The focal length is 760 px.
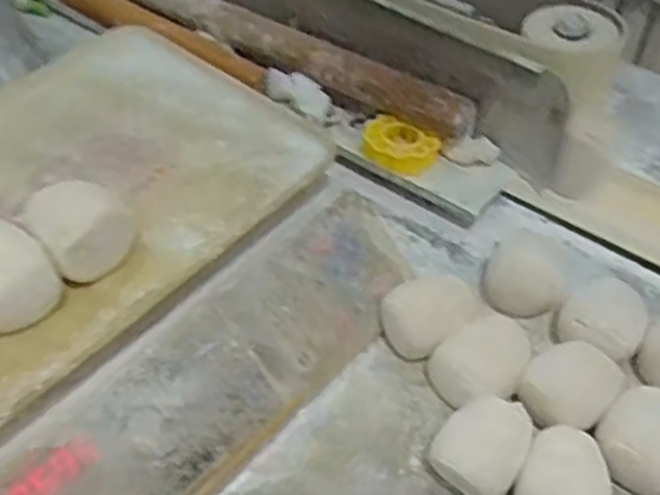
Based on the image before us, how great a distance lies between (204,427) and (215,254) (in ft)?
0.343

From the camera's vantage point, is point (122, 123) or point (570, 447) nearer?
point (570, 447)

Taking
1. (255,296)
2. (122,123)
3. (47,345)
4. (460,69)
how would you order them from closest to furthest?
(47,345)
(255,296)
(122,123)
(460,69)

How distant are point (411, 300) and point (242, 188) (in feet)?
0.436

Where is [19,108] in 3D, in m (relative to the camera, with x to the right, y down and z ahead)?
(-0.227, -0.101, 0.561)

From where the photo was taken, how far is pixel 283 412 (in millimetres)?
489

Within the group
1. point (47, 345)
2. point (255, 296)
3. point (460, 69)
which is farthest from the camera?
point (460, 69)

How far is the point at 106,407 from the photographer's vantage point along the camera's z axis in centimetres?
43.4

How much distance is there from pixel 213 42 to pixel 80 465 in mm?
439

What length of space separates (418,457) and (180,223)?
0.693 ft

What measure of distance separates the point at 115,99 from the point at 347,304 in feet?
0.741

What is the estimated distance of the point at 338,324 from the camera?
20.31 inches

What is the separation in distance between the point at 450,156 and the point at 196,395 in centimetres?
31.6

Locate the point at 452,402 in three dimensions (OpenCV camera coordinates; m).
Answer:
(0.081, 0.102, 0.501)

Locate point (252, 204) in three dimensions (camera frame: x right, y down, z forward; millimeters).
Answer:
(-50, -28, 490)

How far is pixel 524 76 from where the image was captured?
585mm

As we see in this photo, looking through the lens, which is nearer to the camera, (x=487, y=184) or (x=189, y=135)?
(x=189, y=135)

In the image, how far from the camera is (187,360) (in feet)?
1.503

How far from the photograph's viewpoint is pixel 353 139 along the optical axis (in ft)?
2.160

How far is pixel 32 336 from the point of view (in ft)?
1.409

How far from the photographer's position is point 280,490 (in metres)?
0.467

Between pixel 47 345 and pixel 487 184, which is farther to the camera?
pixel 487 184

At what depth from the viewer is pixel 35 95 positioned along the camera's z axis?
1.879 ft
